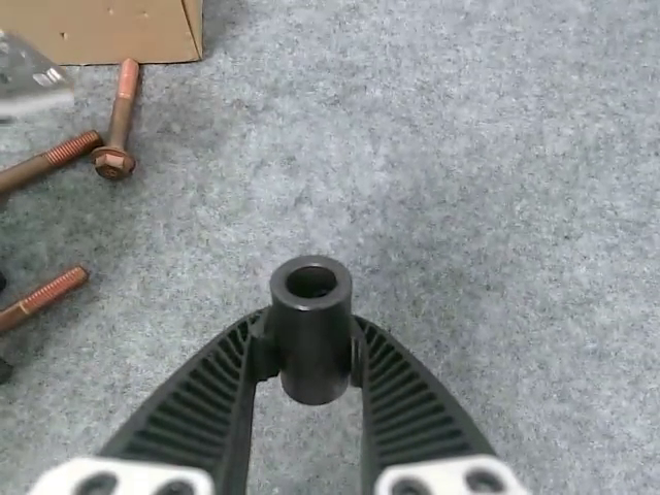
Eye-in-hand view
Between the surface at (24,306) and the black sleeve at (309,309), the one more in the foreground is the black sleeve at (309,309).
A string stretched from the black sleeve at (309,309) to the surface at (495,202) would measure 7 inches.
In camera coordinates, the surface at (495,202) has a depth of 10 inches.
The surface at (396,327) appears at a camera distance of 9 inches.
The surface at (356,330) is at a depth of 5 inches.
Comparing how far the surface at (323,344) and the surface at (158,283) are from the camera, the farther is the surface at (158,283).
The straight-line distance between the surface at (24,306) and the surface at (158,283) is 2 inches.
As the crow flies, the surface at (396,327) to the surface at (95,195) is 7 inches.
